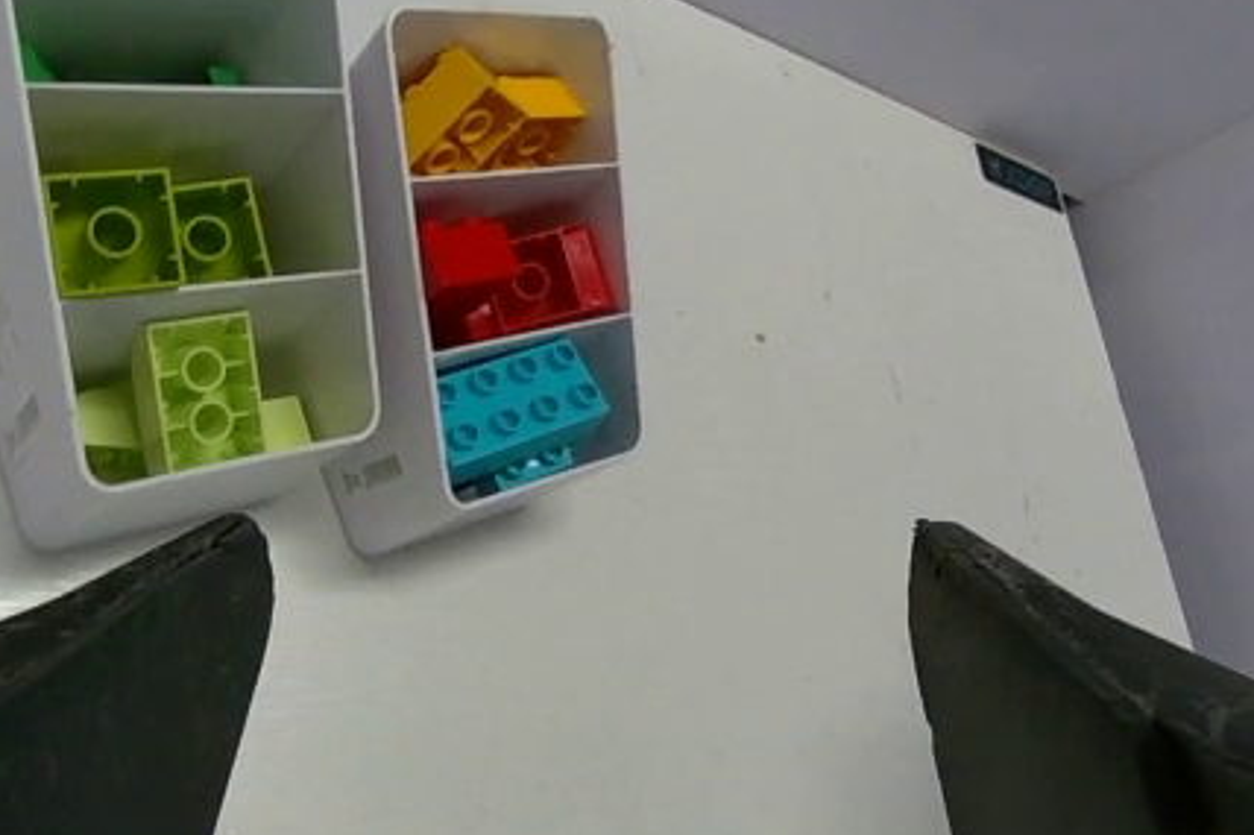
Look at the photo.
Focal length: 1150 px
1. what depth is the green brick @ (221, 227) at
0.34 meters
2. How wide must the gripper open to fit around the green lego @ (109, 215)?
0.03 meters
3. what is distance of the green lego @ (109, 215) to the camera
0.30 meters
